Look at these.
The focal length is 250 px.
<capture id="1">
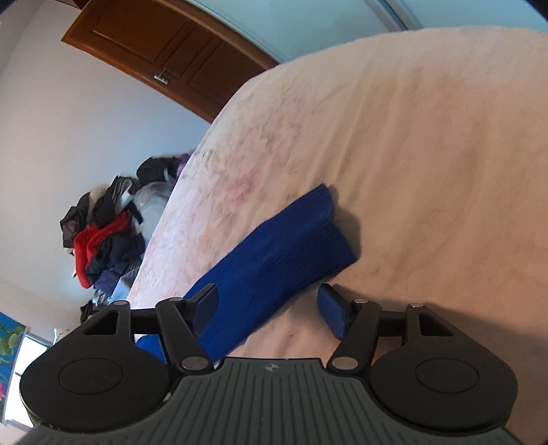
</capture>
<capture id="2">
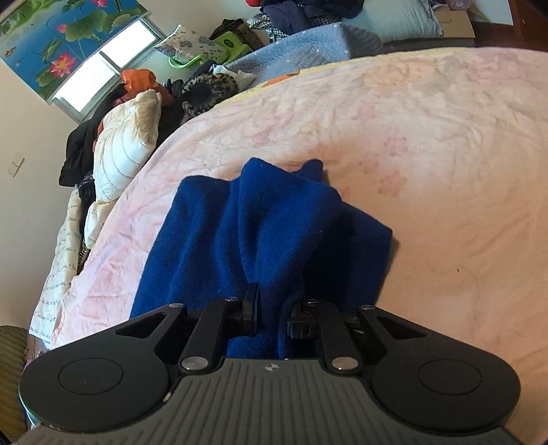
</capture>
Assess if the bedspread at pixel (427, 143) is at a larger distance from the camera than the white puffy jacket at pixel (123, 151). No.
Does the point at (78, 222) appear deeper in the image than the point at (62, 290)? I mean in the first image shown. No.
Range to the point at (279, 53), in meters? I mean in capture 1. 0.99 m.
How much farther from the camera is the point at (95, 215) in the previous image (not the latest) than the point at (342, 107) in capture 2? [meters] 1.34 m.
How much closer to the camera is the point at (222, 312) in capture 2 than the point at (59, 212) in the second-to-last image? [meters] 1.71 m.
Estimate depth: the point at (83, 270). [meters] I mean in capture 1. 1.51 m.
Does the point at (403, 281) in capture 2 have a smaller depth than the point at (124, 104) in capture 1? Yes.
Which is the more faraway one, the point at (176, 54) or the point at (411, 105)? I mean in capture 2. The point at (176, 54).
